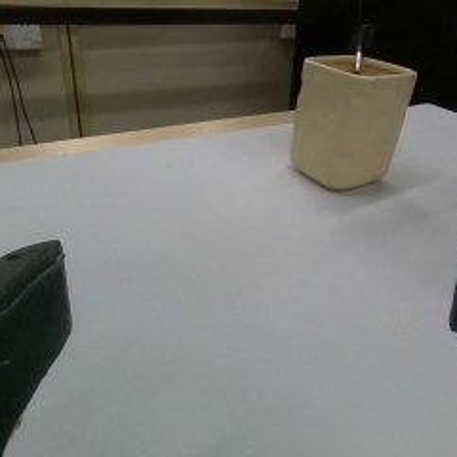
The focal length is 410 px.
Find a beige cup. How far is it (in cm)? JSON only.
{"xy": [351, 105], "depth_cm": 34.7}
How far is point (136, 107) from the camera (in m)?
1.590
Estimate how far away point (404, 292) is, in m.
0.278
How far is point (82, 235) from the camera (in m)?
0.311
